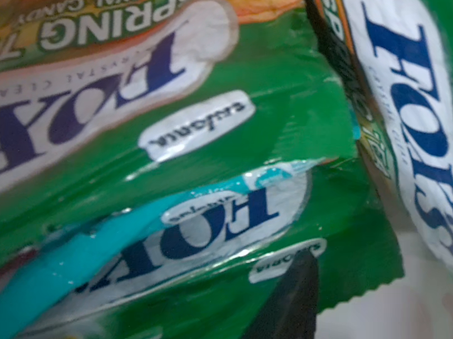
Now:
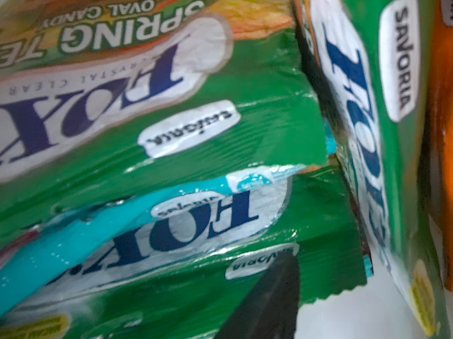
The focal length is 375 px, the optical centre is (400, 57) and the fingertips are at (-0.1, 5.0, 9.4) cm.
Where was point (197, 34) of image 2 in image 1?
[196, 20]
